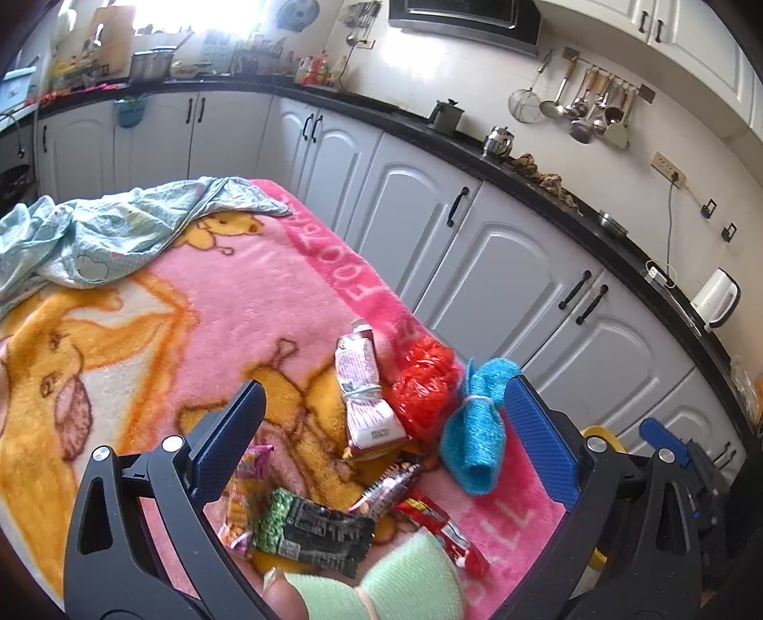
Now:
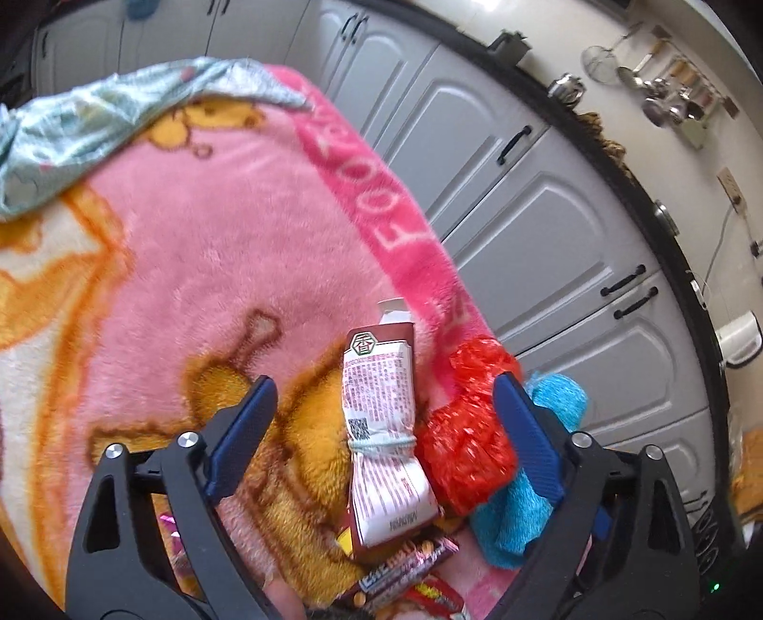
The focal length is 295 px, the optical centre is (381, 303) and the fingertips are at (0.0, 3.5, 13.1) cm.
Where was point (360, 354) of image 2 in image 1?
[343, 349]
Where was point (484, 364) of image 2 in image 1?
[423, 350]
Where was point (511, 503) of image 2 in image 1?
[465, 433]
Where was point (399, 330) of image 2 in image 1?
[363, 333]
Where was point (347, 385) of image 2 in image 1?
[339, 367]
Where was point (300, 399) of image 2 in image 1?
[313, 383]
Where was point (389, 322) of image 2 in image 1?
[357, 331]
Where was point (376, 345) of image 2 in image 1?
[351, 342]
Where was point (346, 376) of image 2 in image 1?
[338, 362]
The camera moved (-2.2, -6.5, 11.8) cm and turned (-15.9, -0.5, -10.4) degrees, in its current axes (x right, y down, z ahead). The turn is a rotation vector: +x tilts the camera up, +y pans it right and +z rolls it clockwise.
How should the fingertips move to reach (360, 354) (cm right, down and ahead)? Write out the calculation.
Match in image 1: (343, 349)
Lens distortion: small
Corrected for the turn = (343, 349) rotated by (15.9, 0.5, 10.4) degrees = (345, 260)
Shift in y = 260 - 354 = -94 px
Pixels from centre = 260 - 303 = -43 px
Depth = (focal length * move down - pixels from centre * move ahead) / shift = (295 * (-6.5) - (-43) * 11.8) / (-94) = (-1917.5 - (-507.4)) / (-94) = -1410.1 / (-94) = 15.0 cm
Right of the camera = (x - centre x) * depth / focal length = (360 - 381) * 15.0 / 295 = -1.1 cm
Down from the camera = (y - centre y) * depth / focal length = (354 - 303) * 15.0 / 295 = 2.6 cm
From the fingertips = (right, down, depth) - fingertips = (-1.1, 2.6, 15.0) - (0.0, 3.5, 13.1) = (-1.1, -0.9, 1.9) cm
Between the fingers? no
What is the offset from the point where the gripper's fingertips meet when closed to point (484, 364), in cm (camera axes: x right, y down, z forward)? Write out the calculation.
Match in image 1: (423, 350)
Lens distortion: small
Corrected for the turn = (423, 350) rotated by (15.9, 0.5, 10.4) degrees = (424, 275)
Shift in y = 275 - 364 = -89 px
Pixels from centre = 275 - 303 = -28 px
Depth = (focal length * move down - pixels from centre * move ahead) / shift = (295 * (-6.5) - (-28) * 11.8) / (-89) = (-1917.5 - (-330.4)) / (-89) = -1587.1 / (-89) = 17.8 cm
Right of the camera: about 6.6 cm
Down from the camera: about 3.9 cm
From the fingertips = (right, down, depth) - fingertips = (6.6, 3.9, 17.8) - (0.0, 3.5, 13.1) = (6.6, 0.4, 4.7) cm
Between the fingers? no
